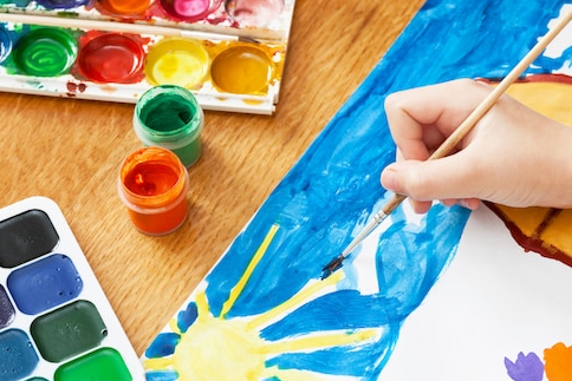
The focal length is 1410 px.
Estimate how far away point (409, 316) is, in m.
0.613
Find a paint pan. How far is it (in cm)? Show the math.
Pixel: (112, 59)
Edge pixels: (78, 58), (144, 59)
Span in pixels = √((144 − 78)² + (59 − 58)²) = 66 px
True span ≈ 3.1 cm
Distance = focal length × true span / span in pixels = 1410 × 3.1 / 66 = 66.2 cm
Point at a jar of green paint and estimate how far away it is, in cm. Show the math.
Pixel: (170, 122)
Edge pixels: (145, 91), (199, 157)
Span in pixels = √((199 − 145)² + (157 − 91)²) = 85 px
True span ≈ 3.8 cm
Distance = focal length × true span / span in pixels = 1410 × 3.8 / 85 = 63.0 cm
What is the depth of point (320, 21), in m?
0.678
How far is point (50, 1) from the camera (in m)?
0.668
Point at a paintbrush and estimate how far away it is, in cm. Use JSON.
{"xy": [463, 129], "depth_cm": 59.9}
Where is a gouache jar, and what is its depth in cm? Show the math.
Pixel: (154, 190)
Edge pixels: (147, 148), (162, 234)
Span in pixels = √((162 − 147)² + (234 − 148)²) = 87 px
True span ≈ 3.9 cm
Distance = focal length × true span / span in pixels = 1410 × 3.9 / 87 = 63.2 cm
